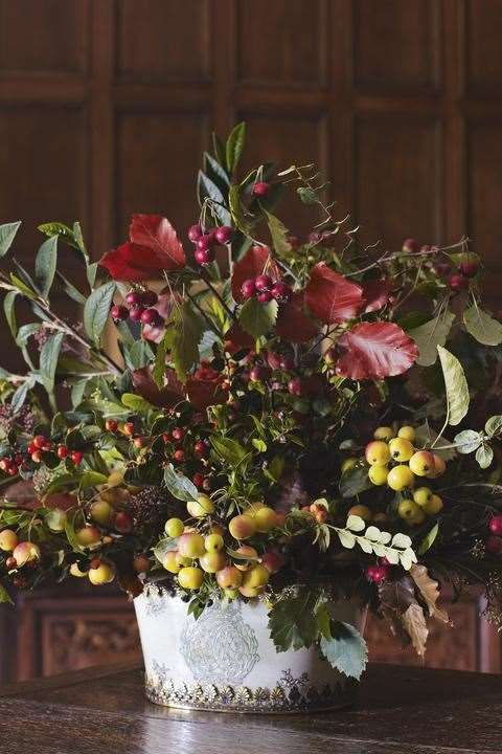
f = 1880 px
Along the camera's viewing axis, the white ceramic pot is 216 centimeters out.
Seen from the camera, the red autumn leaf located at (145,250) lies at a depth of 207 centimeters.
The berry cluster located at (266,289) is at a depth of 204 centimeters.
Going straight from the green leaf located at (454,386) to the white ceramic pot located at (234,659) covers 41 centimeters.
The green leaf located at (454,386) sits 206 centimeters from the camera.
